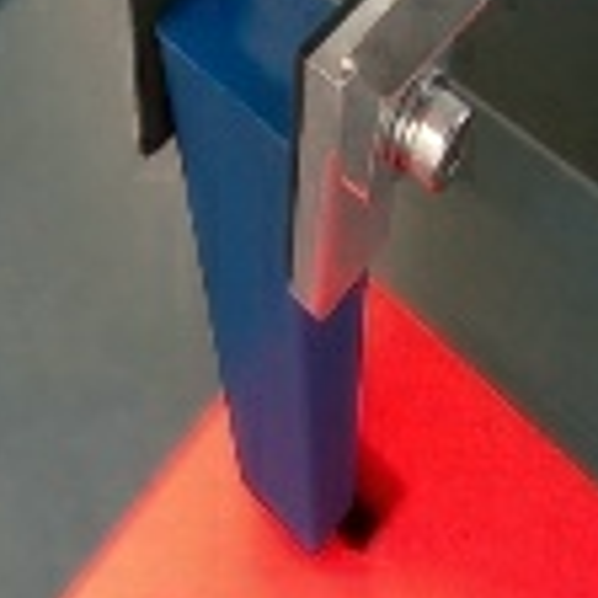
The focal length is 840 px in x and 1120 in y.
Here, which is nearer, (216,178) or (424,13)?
(424,13)

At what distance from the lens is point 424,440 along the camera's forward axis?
0.900 feet

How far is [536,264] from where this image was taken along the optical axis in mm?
350

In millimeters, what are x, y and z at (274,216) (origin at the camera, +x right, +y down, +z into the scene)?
(-4, -10, 143)

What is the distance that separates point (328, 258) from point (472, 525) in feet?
0.498

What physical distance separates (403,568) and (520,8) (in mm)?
191

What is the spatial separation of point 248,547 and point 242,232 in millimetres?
132

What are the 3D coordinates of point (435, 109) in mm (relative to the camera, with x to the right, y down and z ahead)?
(17, -18, 111)

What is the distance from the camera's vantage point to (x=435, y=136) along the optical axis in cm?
11.0

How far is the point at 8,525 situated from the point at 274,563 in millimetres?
130

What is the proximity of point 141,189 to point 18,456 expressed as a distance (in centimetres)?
11.0

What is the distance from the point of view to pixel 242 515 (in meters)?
0.271

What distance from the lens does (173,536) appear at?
0.271 meters

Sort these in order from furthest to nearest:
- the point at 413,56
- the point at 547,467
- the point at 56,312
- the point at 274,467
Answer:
the point at 56,312
the point at 547,467
the point at 274,467
the point at 413,56

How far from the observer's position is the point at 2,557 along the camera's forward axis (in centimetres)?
32.5

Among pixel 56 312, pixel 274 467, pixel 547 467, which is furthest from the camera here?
pixel 56 312

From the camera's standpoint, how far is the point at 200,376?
34.6cm

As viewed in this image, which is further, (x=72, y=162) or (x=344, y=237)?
(x=72, y=162)

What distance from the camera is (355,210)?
12.4cm

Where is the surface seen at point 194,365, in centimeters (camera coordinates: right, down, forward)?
(-4.4, 2.1, 34.8)

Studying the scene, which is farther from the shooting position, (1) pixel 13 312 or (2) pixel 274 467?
(1) pixel 13 312

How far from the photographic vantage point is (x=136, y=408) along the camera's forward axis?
0.344m

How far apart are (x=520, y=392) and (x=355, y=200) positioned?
0.224 meters
